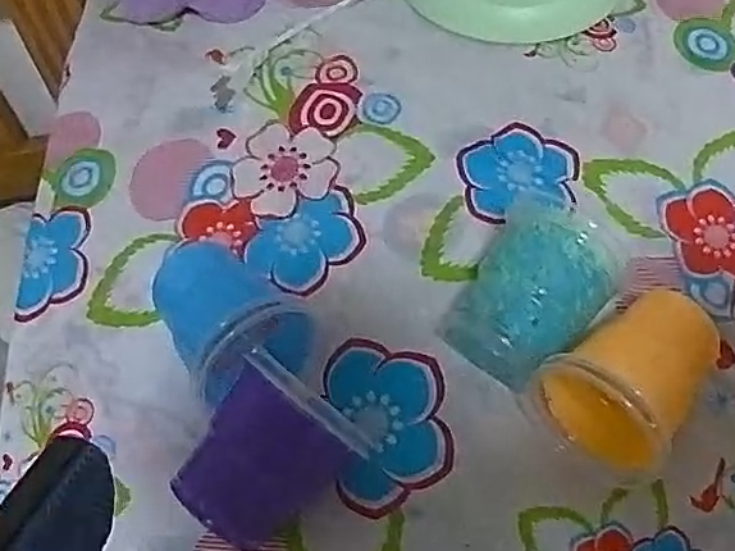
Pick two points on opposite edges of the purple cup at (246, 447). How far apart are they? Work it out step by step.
Actual span ≈ 6.0 cm
Edges: (210, 419), (313, 501)
Span in pixels = √((313 - 210)² + (501 - 419)²) = 132 px
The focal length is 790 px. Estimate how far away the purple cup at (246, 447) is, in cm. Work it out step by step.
Depth = focal length · actual span / span in pixels = 790 · 6.0 / 132 = 35.9 cm
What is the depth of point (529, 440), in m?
0.391
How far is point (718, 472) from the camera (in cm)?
37.3
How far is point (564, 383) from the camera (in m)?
0.376
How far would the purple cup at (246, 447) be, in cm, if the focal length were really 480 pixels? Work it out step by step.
Depth = focal length · actual span / span in pixels = 480 · 6.0 / 132 = 21.8 cm
